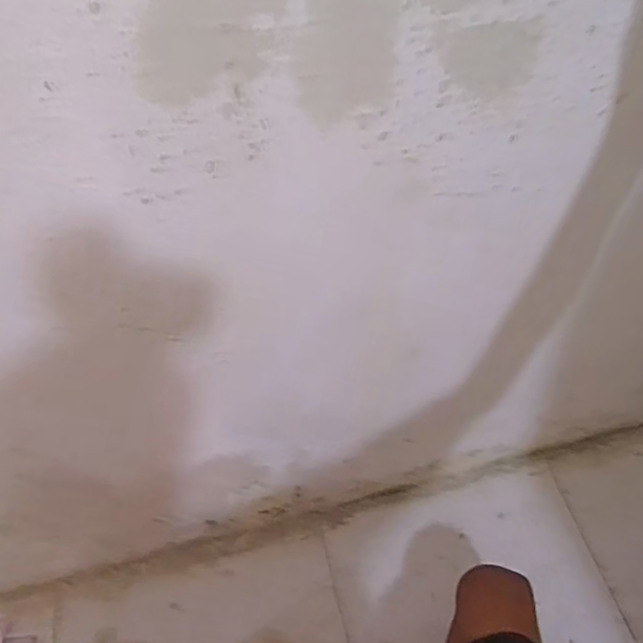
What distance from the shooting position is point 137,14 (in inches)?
14.52

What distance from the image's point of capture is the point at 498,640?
2.078 ft

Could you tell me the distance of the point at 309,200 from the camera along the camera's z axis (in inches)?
19.11

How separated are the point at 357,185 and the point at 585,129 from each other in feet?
0.65

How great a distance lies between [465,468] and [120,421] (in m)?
0.55

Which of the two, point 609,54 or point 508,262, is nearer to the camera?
point 609,54

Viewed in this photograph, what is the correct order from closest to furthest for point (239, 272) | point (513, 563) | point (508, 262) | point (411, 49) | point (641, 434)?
point (411, 49), point (239, 272), point (508, 262), point (513, 563), point (641, 434)

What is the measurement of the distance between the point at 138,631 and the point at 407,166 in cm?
77.1

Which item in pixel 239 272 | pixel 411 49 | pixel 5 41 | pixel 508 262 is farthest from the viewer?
pixel 508 262

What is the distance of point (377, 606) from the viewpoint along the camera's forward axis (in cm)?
84.5

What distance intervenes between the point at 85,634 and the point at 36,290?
61.2cm

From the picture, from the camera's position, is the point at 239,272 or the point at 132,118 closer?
the point at 132,118

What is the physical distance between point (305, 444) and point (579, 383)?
1.402ft

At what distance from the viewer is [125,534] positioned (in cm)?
90.5

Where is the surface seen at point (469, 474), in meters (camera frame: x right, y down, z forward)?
(0.254, 0.262, 0.958)

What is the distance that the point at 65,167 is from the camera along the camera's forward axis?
0.44 meters

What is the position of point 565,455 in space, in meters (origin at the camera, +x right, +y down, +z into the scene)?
(0.460, 0.253, 1.036)

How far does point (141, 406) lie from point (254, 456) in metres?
0.20

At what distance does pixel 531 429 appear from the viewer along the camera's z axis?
912 millimetres

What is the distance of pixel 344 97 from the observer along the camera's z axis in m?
0.43

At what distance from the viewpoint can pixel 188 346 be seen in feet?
1.91

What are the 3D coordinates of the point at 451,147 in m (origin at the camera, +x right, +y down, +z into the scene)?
(0.108, -0.139, 0.478)
